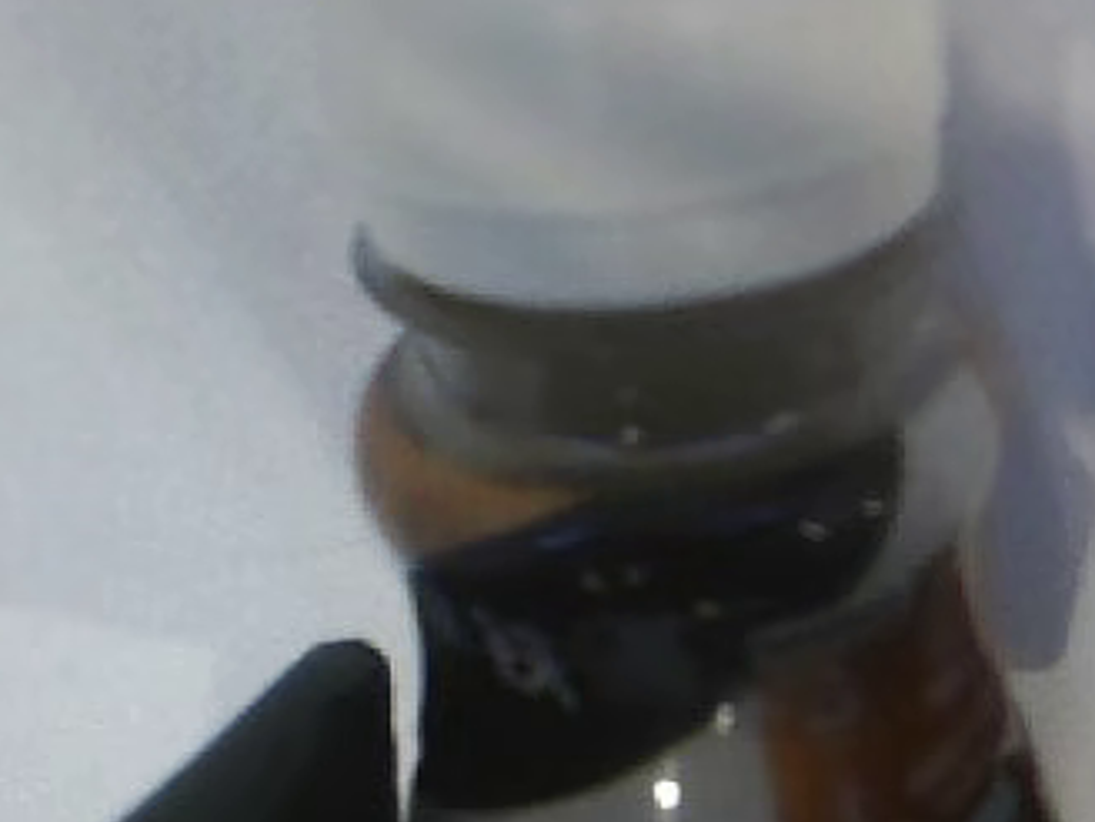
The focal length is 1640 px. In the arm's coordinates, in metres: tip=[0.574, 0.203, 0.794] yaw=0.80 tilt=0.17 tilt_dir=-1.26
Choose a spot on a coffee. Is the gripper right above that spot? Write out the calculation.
Coffee: at (682, 750)
Where the gripper would land: (777, 759)
Offset right in the image ≈ -0.004 m
Offset up in the image ≈ 0.026 m
Image right, in the arm's axes = (cos(yaw), sin(yaw)) = (cos(0.80), sin(0.80)) = (0.697, 0.717)
Image up, in the arm's axes = (-sin(yaw), cos(yaw)) = (-0.717, 0.697)
Move = offset right × image right + offset up × image up = -0.004 × (0.697, 0.717) + 0.026 × (-0.717, 0.697) = (-0.021, 0.015) m
Target = tip + move = (0.574, 0.203) + (-0.021, 0.015) = (0.553, 0.218) m
Distance to move = √((-0.021)² + 0.015²) = 0.026 m
Lined up (within 0.02 m)? 0.026 ≥ 0.02, so no
